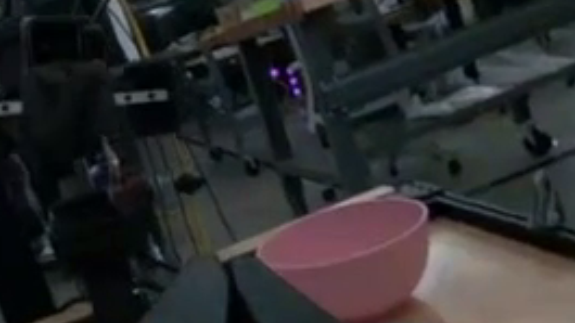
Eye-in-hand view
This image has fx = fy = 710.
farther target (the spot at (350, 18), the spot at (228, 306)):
the spot at (350, 18)
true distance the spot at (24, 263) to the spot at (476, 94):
2.05 m
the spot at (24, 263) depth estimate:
0.99 m
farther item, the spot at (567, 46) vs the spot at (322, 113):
the spot at (567, 46)
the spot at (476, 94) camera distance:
2.71 m
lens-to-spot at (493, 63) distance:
2.98 m
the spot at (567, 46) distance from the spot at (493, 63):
0.32 m
